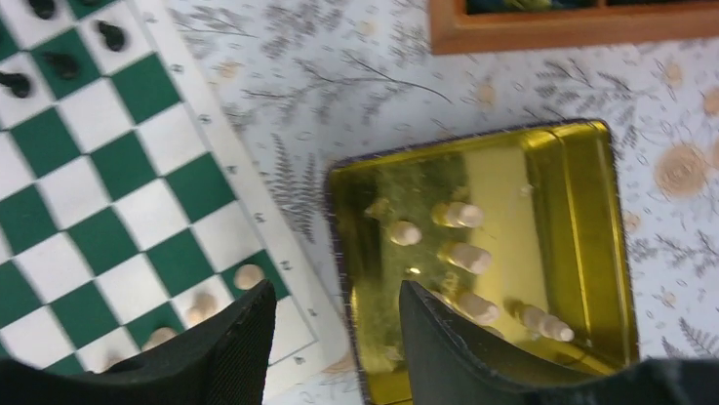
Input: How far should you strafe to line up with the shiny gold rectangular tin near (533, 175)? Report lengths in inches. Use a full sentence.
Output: The left-right offset of the shiny gold rectangular tin near (533, 175) with respect to the end effector is 5.3 inches to the right.
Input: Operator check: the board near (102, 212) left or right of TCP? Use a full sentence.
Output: With respect to the fingers, the board near (102, 212) is located on the left.
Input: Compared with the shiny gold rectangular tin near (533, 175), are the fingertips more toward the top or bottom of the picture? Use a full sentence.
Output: The fingertips are nearer the bottom of the picture than the shiny gold rectangular tin near (533, 175).
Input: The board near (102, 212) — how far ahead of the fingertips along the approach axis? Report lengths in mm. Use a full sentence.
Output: The approach depth from the fingertips to the board near (102, 212) is about 110 millimeters.
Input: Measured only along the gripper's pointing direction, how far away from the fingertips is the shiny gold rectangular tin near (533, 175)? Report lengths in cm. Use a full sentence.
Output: The shiny gold rectangular tin near (533, 175) lies ahead of the gripper tips, along the gripper axis, by 13.8 centimeters.
